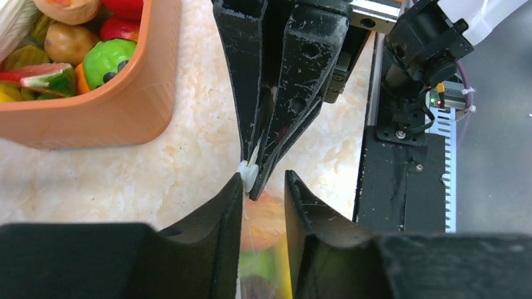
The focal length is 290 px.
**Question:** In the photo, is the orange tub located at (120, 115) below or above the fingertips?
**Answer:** Above.

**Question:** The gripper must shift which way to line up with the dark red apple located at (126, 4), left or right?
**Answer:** Left.

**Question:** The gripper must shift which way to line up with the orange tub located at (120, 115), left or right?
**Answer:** Left.

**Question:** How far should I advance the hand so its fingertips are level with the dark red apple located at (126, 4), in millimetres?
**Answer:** 288 mm.

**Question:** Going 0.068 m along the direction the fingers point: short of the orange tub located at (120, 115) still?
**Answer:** Yes.

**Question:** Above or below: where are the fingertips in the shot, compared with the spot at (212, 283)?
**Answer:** Above.

